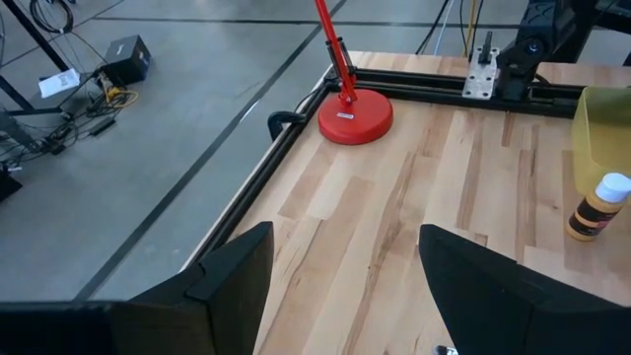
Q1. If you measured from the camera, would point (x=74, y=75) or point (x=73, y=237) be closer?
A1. Point (x=73, y=237) is nearer the lens.

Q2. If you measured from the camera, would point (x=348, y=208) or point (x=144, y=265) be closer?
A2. Point (x=348, y=208) is nearer the lens.

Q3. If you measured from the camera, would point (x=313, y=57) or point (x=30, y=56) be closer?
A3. Point (x=313, y=57) is nearer the lens.

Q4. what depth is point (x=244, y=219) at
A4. Around 1.7 ft.

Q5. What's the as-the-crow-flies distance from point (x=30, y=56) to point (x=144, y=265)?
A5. Somewhere around 11.3 ft.

